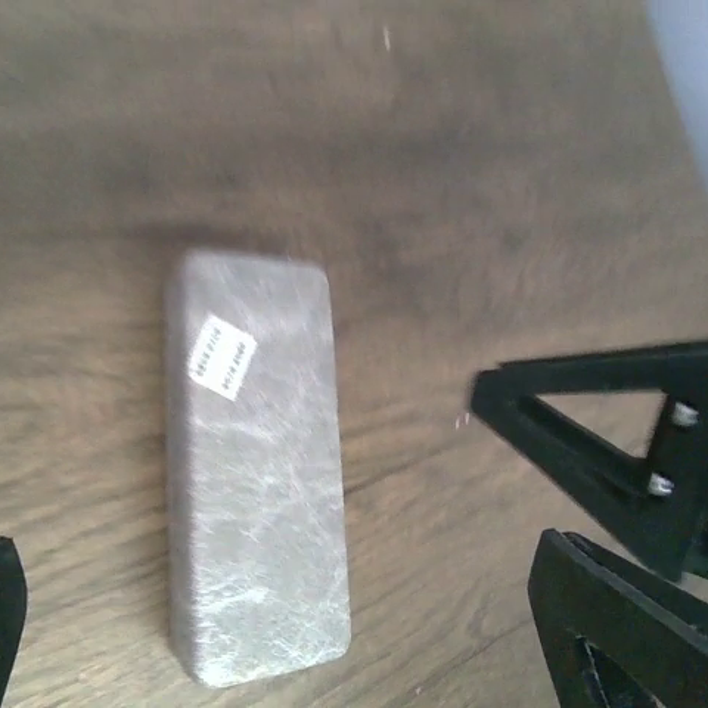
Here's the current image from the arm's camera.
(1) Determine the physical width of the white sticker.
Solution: My estimate is 2.2 cm.
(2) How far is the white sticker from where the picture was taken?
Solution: Roughly 22.0 cm from the viewpoint.
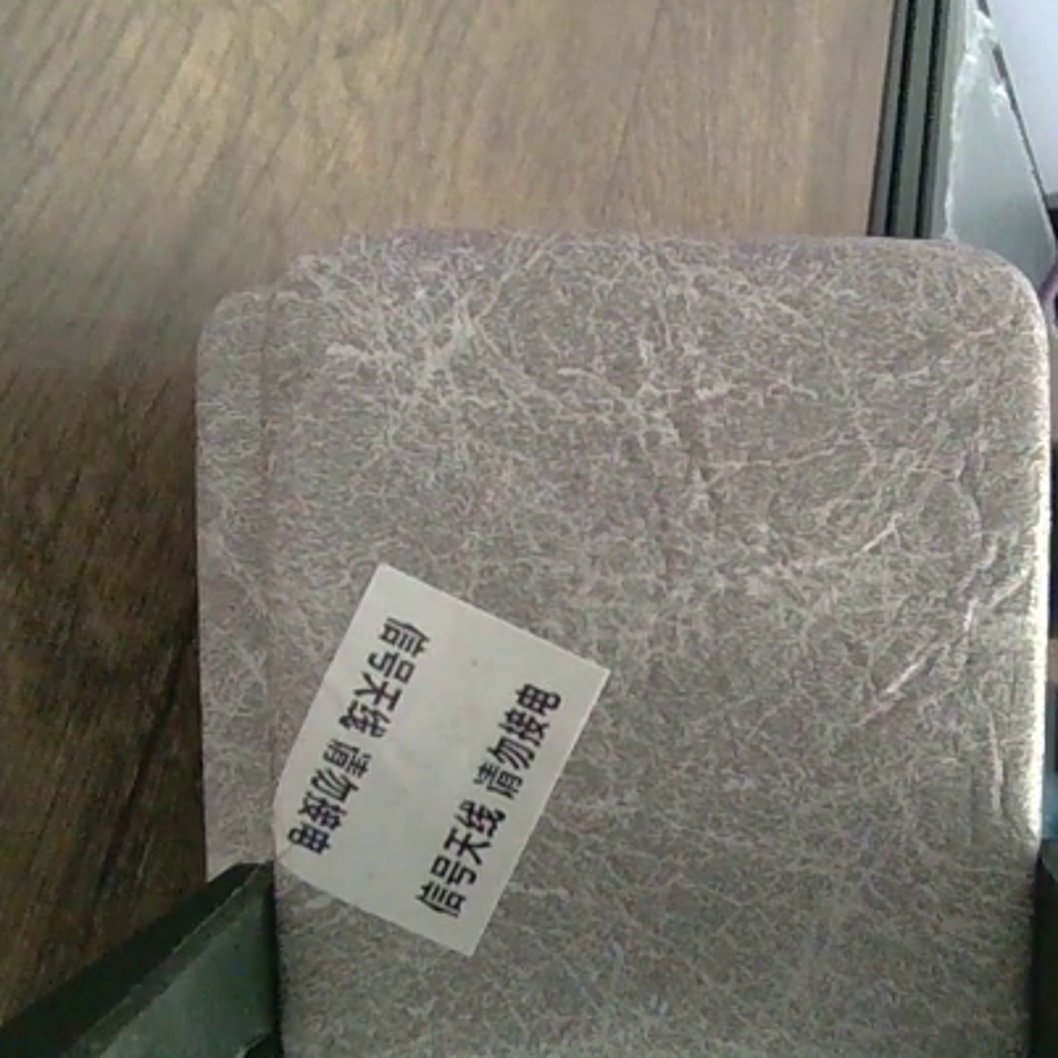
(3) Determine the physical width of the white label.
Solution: My estimate is 2.0 cm.
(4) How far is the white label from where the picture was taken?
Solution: Roughly 8.4 cm from the viewpoint.
